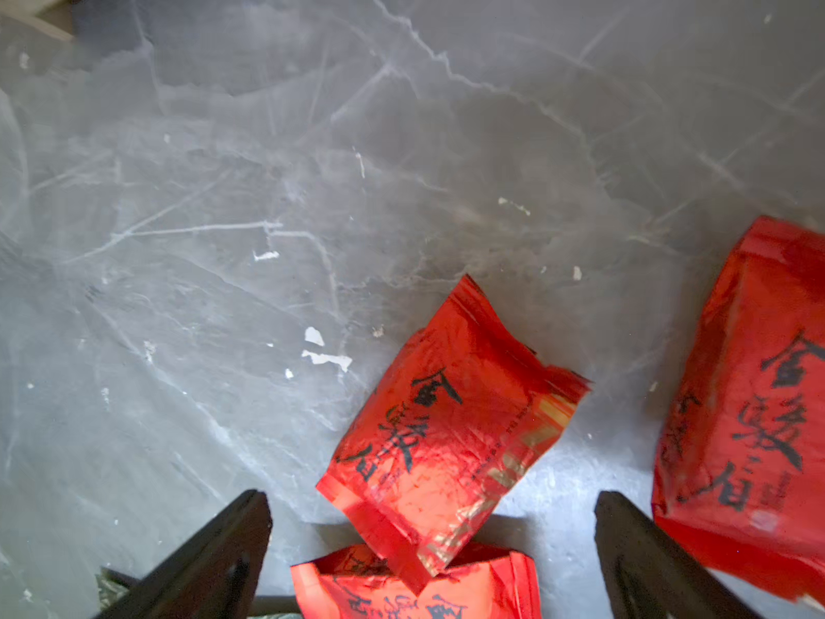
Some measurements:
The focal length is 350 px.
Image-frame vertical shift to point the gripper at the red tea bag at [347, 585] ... Down
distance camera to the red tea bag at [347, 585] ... 14 centimeters
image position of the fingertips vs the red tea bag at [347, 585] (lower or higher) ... Higher
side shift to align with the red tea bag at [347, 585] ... Left: 3 centimeters
